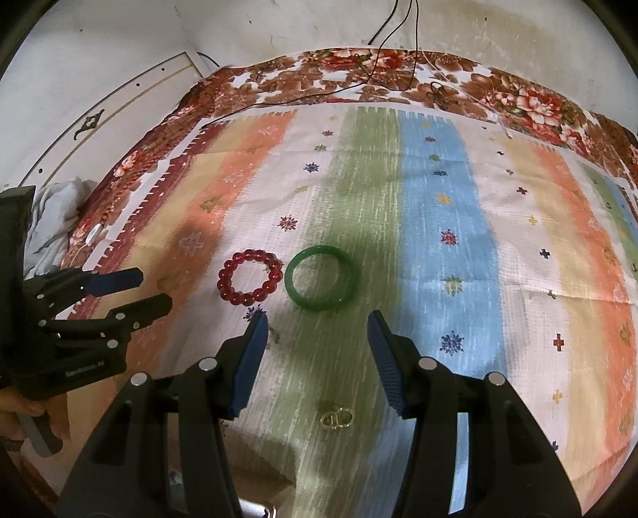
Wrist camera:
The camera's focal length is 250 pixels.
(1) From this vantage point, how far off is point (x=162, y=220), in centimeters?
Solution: 34.3 centimeters
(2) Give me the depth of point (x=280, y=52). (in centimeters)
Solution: 71.8 centimeters
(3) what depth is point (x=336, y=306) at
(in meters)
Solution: 0.226 meters
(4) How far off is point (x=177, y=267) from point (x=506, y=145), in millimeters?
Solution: 613 millimeters
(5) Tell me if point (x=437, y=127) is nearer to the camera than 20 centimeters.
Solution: nope
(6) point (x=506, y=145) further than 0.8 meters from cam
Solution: nope
